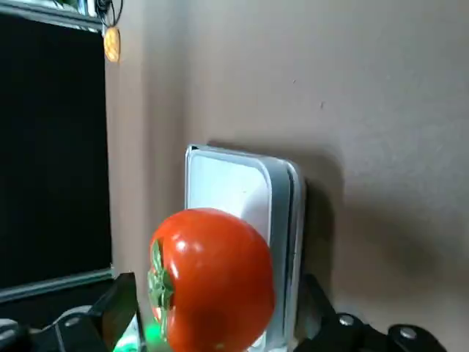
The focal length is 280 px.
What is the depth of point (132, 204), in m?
0.800
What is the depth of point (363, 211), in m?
0.159
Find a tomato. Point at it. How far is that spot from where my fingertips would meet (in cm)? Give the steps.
Where the fingertips would meet: pixel (219, 276), depth ≈ 15.6 cm
Tomato: pixel (217, 301), depth ≈ 13.3 cm
Ahead = object depth - fingertip depth = 13.3 - 15.6 = -2.3 cm
Right of the fingertips ≈ 0.0 cm
Down from the fingertips ≈ 0.4 cm
Distance = √(ahead² + right² + down²) = √((-2.3)² + 0.0² + 0.4²) = 2.3 cm
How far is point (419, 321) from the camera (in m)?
0.136
